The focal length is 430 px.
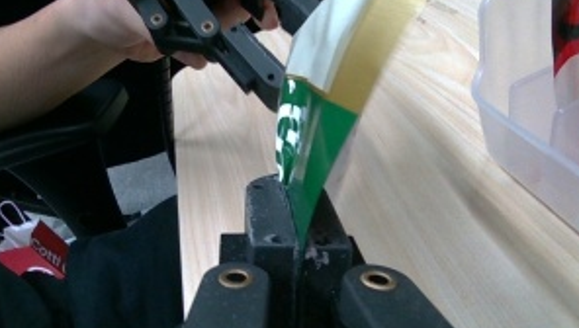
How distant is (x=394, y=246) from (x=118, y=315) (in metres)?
0.211

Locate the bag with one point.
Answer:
(310, 143)

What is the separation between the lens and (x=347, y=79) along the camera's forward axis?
0.064 meters

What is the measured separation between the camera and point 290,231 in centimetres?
8.0

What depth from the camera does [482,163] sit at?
27.0 cm

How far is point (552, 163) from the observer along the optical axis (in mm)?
196

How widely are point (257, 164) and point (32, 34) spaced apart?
0.211 metres

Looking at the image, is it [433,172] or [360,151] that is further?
[360,151]

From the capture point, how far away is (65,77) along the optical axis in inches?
13.62

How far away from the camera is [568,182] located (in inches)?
7.52

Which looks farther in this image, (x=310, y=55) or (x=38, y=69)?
(x=38, y=69)

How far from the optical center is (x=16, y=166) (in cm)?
41.0

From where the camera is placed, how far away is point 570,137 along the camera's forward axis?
200mm

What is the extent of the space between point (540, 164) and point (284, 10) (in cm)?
13.7

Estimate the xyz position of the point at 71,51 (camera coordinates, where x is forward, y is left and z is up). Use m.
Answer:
(0.319, 0.172, 0.089)

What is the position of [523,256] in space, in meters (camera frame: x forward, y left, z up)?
(0.218, -0.112, -0.045)

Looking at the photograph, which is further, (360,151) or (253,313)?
(360,151)
